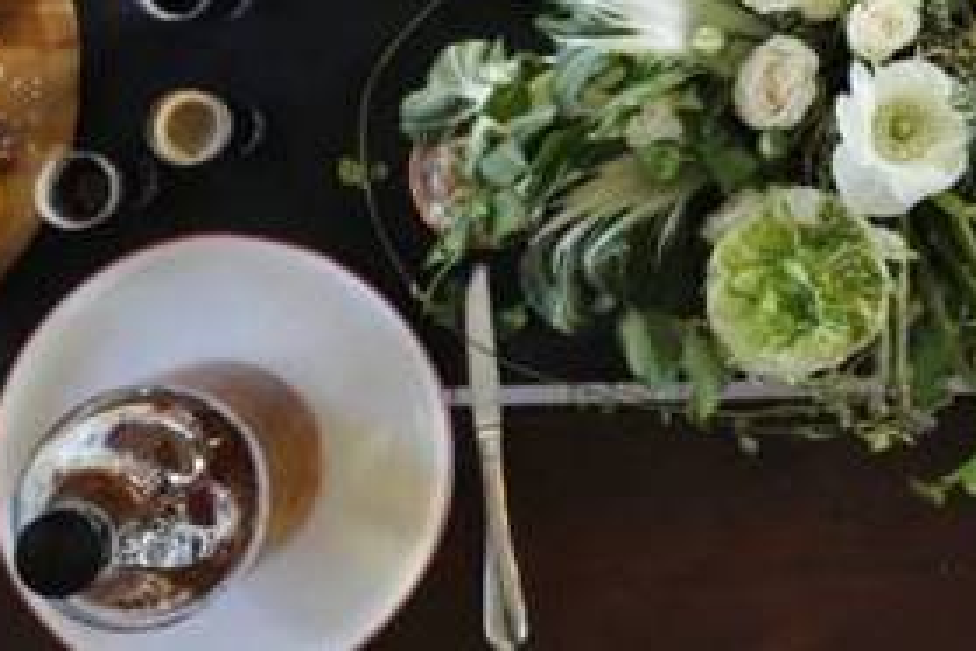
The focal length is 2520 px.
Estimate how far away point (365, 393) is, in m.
1.391
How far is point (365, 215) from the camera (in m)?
1.412
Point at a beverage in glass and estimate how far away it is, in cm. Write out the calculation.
Location: (166, 495)
Endpoints: (22, 579), (309, 411)
Span in the image = sqrt((309 - 22)^2 + (579 - 411)^2) = 333 px
True span: about 17.6 cm
Distance = focal length * true span / span in the image = 2520 * 17.6 / 333 = 133.2 cm
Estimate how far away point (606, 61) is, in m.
1.122
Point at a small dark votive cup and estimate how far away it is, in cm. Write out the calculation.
Location: (92, 190)
Endpoints: (36, 197), (155, 180)
Span in the image = sqrt((155 - 36)^2 + (197 - 180)^2) = 120 px
True span: about 6.7 cm
Distance = focal length * true span / span in the image = 2520 * 6.7 / 120 = 140.7 cm
